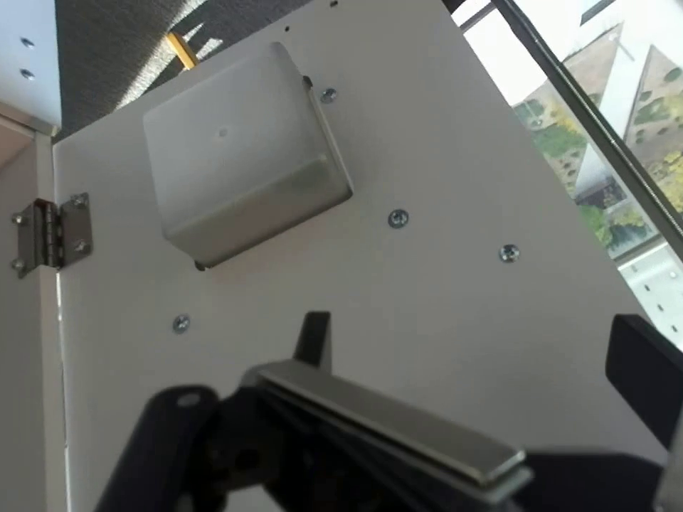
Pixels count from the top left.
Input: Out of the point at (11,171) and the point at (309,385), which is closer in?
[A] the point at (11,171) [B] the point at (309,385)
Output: [B] the point at (309,385)
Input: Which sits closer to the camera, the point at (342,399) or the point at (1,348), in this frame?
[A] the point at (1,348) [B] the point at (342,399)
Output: [B] the point at (342,399)
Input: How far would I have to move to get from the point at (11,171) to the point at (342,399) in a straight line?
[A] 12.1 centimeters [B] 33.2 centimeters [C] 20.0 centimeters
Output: [B] 33.2 centimeters
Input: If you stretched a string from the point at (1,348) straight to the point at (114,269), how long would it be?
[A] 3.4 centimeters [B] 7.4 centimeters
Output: [B] 7.4 centimeters
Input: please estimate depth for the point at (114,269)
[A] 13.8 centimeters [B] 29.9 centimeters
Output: [B] 29.9 centimeters
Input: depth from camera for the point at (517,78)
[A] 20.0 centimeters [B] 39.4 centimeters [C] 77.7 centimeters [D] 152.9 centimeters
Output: [D] 152.9 centimeters
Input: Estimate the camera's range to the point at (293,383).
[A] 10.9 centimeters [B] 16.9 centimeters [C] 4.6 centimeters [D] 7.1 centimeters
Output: [A] 10.9 centimeters
